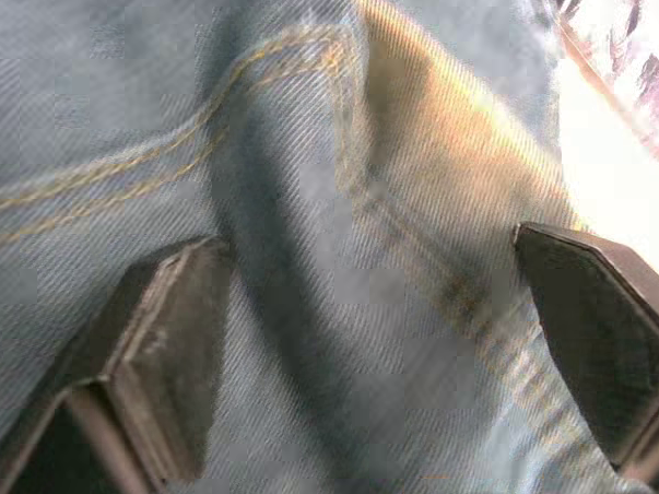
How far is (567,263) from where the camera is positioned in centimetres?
8.0

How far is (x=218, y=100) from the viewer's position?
3.85 inches

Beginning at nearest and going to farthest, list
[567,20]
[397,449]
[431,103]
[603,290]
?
[603,290] → [397,449] → [431,103] → [567,20]

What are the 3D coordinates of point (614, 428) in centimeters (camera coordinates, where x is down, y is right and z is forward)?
(2.9, 4.5, 6.7)

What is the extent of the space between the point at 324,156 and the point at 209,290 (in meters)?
0.039

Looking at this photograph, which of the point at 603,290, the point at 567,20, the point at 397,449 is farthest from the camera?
the point at 567,20

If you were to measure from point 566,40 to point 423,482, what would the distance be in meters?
0.294

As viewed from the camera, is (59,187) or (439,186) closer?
(59,187)

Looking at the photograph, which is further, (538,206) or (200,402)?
(538,206)

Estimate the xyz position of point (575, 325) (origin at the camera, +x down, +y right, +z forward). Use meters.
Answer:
(0.014, 0.045, 0.078)

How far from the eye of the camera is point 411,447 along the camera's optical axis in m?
0.090

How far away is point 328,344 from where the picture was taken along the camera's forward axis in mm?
90

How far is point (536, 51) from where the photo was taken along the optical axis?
0.787ft

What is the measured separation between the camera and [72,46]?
0.308 ft

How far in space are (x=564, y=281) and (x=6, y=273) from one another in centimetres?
10.3

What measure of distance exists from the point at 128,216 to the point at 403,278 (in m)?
0.062

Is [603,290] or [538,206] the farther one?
[538,206]

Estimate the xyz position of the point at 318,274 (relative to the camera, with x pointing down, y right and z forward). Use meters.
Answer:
(0.006, -0.002, 0.091)

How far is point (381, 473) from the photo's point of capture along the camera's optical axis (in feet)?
0.288

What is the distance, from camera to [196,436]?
0.070 metres

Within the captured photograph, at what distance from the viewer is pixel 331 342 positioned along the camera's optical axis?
9.0 centimetres

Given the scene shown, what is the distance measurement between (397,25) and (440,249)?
5.9 centimetres

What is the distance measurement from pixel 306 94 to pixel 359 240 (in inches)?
1.36
